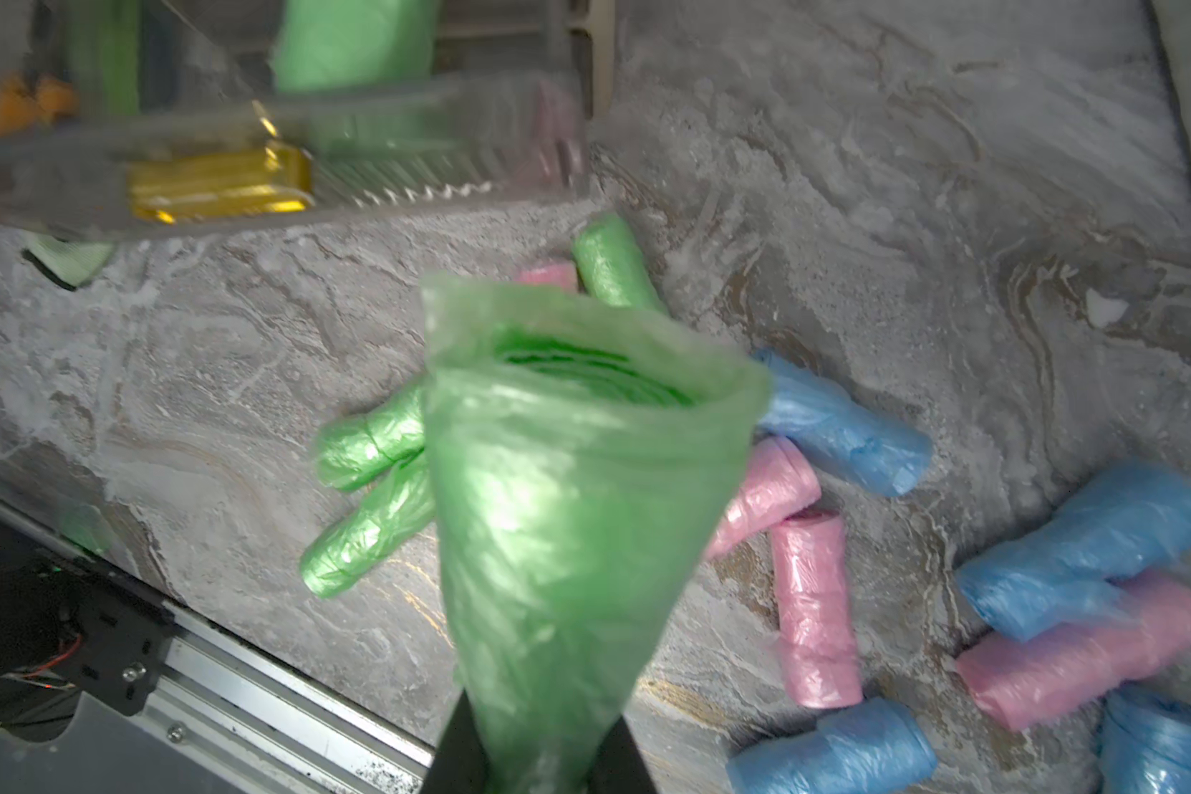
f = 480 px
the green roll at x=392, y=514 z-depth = 28.4 cm
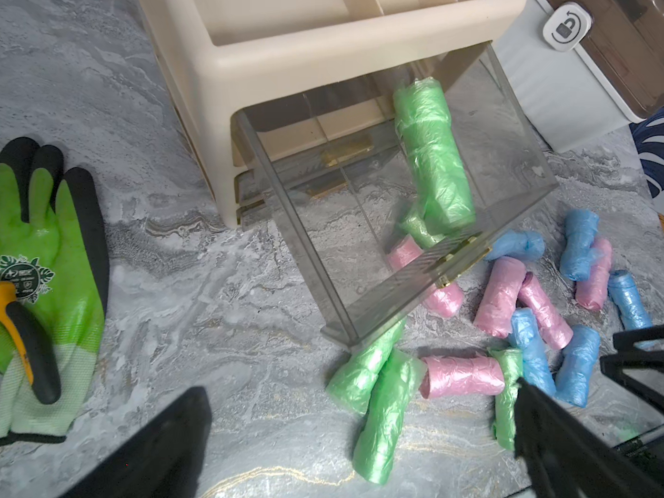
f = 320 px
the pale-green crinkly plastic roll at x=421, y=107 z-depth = 22.8 cm
